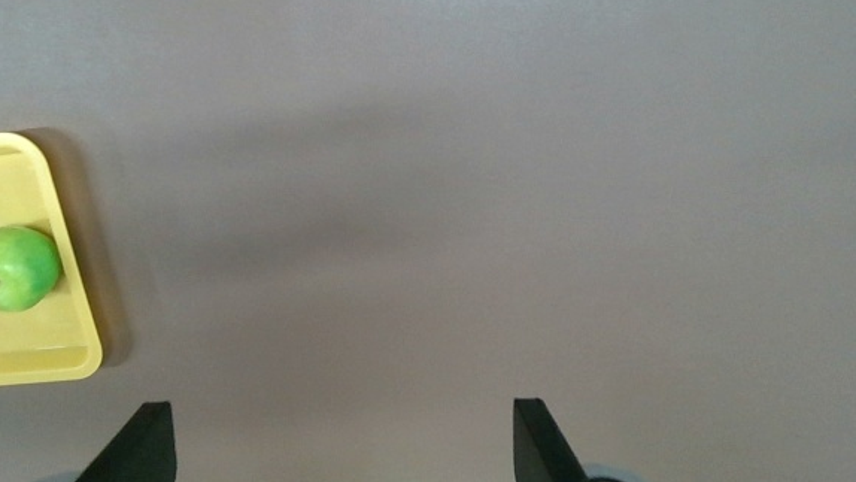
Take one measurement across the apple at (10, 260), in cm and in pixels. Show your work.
Physical size ≈ 7.9 cm
Edges: (10, 227), (10, 311)
Size in the image = 311 - 227 = 84 px
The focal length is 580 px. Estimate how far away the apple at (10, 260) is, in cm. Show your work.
Distance = focal length * physical size / size in the image = 580 * 7.9 / 84 = 54.5 cm
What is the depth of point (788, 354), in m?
0.57
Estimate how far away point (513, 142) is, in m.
0.53
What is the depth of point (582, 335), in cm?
57.9
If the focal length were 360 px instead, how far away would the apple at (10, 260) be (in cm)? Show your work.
Distance = focal length * physical size / size in the image = 360 * 7.9 / 84 = 33.9 cm
